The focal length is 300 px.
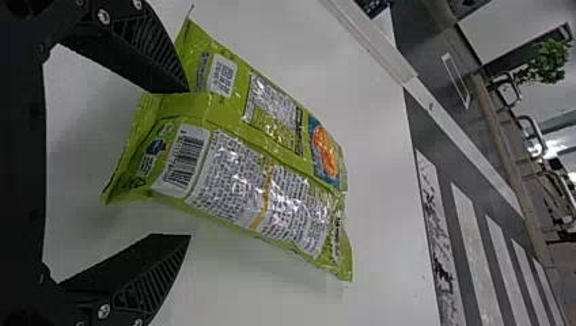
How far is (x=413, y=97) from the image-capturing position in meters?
3.315

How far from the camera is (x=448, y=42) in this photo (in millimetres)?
6891

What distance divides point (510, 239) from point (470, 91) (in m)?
3.596

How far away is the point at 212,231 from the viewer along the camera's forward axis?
23.2 centimetres

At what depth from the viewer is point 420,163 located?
271.9cm

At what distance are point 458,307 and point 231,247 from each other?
2.541 meters

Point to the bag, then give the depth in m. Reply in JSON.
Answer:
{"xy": [237, 163], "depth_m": 0.205}

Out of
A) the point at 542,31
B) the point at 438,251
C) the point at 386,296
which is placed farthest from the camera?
the point at 542,31

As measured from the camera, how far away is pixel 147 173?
0.178 meters

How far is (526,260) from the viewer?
4.220 meters

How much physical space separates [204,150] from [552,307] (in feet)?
19.319

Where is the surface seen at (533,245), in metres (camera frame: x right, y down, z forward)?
(4.066, 1.413, 4.944)

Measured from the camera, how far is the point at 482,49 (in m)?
8.821

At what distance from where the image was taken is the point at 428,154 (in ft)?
9.699

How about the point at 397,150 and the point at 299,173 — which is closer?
the point at 299,173

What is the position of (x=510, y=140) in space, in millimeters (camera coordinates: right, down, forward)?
(5018, -488, 6752)

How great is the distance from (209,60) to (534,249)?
640.7cm

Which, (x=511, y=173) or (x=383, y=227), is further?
(x=511, y=173)
